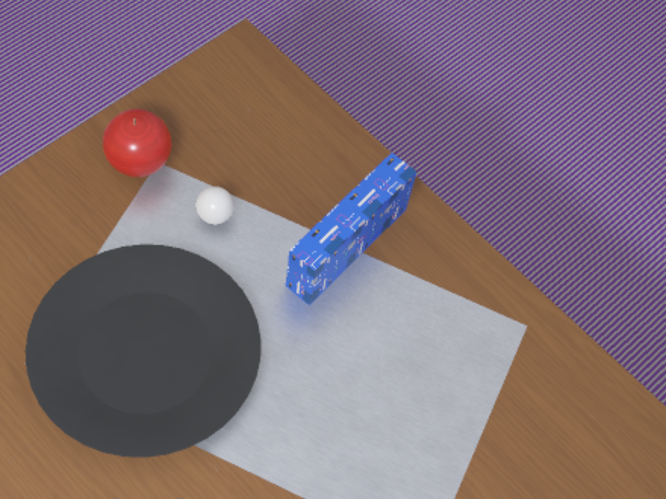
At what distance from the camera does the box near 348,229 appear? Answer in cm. 119.2 cm
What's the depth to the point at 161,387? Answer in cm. 116.9 cm
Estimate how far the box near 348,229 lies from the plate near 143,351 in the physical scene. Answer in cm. 25.8 cm
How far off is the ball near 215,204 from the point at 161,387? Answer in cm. 21.6 cm
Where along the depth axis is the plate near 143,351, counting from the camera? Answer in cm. 118.7 cm
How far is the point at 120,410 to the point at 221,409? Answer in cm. 10.7 cm
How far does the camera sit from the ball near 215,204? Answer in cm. 124.3 cm
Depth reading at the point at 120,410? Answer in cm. 115.2 cm
